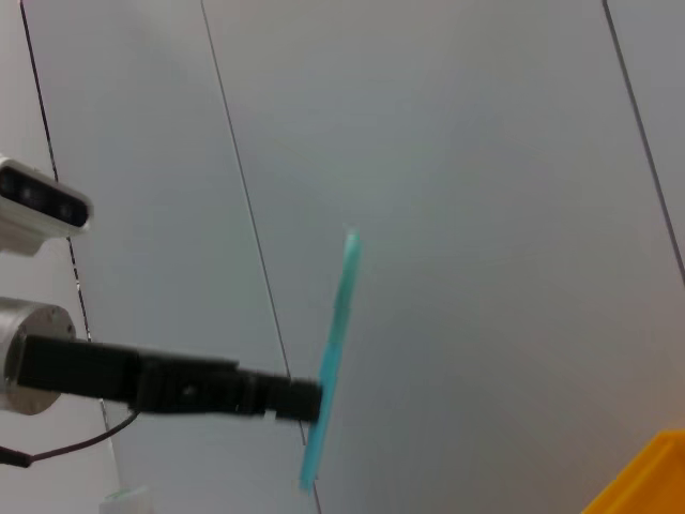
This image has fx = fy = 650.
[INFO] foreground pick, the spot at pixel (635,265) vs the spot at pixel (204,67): The spot at pixel (635,265)
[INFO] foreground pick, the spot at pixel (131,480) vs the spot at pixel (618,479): The spot at pixel (618,479)
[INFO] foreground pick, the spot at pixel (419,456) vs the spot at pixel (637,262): The spot at pixel (637,262)
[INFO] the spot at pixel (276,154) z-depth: 0.669 m
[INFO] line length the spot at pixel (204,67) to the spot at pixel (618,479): 0.580 m
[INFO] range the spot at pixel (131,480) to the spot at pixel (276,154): 0.539 m
